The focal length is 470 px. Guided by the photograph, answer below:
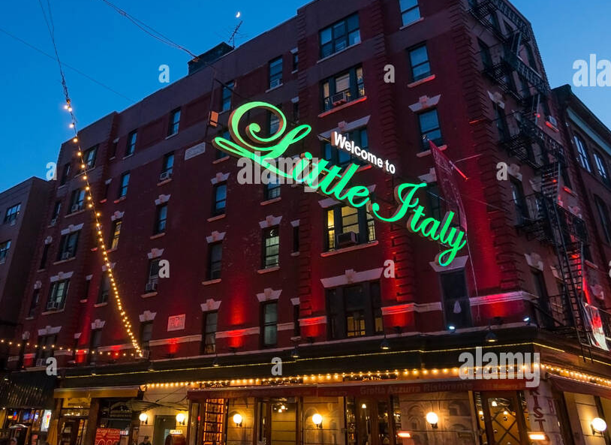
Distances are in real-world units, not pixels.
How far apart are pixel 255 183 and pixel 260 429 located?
36.2ft

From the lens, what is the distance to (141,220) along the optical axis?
27.3 meters

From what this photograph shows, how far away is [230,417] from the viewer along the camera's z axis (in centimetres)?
2022

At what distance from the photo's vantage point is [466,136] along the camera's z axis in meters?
18.2

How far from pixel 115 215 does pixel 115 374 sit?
1015 centimetres

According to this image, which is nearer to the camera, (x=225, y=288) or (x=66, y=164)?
(x=225, y=288)

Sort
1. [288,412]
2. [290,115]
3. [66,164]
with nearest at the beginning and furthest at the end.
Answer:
[288,412], [290,115], [66,164]

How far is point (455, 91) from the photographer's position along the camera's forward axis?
19012mm

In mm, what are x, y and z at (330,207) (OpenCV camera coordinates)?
(1014, -657, 19994)

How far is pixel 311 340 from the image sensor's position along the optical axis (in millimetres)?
18206

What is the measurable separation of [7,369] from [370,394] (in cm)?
2422

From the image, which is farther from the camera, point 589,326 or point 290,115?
point 290,115

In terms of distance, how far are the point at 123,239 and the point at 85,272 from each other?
361cm

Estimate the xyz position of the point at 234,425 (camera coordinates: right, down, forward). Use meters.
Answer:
(-3.02, 8.48, 19.99)

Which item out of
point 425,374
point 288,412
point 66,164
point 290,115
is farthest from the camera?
point 66,164

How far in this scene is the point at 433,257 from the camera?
56.6 feet

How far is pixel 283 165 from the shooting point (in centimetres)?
1333

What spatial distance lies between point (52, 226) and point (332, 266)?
23333 millimetres

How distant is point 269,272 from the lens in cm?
2093

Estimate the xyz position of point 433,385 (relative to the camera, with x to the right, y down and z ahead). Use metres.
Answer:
(3.86, 4.94, 14.85)

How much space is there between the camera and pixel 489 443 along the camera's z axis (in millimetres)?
14997

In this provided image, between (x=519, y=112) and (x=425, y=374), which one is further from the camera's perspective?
(x=519, y=112)

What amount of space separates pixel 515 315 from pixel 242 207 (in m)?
13.0
